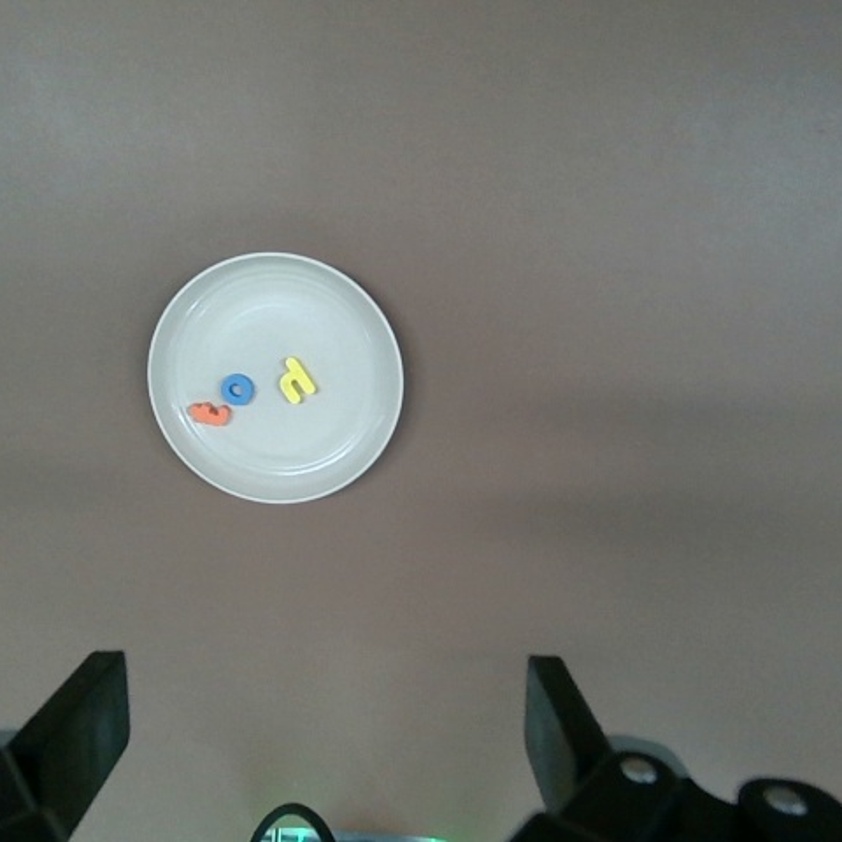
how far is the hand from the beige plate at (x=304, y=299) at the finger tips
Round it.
0.40 meters

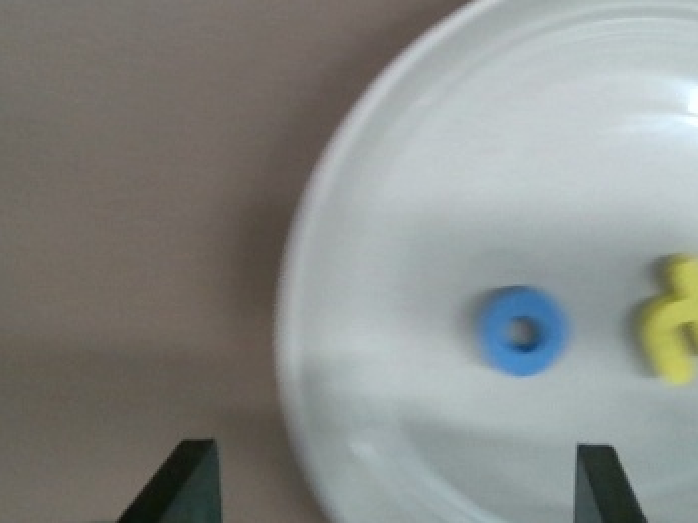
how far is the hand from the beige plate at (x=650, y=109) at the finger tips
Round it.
0.12 meters

